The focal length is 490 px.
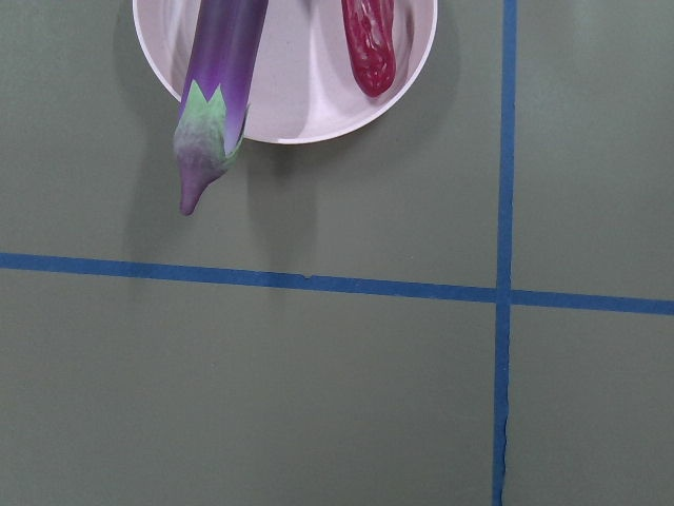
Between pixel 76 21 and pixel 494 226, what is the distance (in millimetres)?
322

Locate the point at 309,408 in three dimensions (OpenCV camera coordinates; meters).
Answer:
(-0.018, 0.100, 0.318)

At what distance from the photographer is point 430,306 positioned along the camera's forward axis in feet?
1.083

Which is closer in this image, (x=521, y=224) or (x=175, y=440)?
(x=175, y=440)

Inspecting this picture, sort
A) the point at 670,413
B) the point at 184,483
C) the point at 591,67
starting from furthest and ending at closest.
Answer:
the point at 591,67 > the point at 670,413 > the point at 184,483

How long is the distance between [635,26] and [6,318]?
48.5cm

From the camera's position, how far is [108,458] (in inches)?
12.09

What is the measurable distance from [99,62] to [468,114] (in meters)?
0.258

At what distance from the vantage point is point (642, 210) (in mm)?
346

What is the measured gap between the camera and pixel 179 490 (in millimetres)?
307

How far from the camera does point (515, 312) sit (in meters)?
0.333

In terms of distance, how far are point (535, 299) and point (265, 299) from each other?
183 mm

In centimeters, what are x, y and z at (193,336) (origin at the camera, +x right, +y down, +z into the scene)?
(-9.4, 5.3, 31.9)

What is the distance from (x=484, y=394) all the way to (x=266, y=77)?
0.260m

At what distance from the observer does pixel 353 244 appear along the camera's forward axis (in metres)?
0.332

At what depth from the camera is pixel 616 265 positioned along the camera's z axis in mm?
341

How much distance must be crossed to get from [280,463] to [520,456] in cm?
15.8

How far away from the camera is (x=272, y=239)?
329 mm

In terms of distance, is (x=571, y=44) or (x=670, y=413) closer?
(x=670, y=413)

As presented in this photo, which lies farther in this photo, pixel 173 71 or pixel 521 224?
pixel 521 224

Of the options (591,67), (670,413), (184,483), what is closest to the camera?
(184,483)

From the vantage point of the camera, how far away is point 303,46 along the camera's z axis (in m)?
0.338

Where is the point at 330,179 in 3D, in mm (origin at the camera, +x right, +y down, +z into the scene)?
(-5, -52, 336)
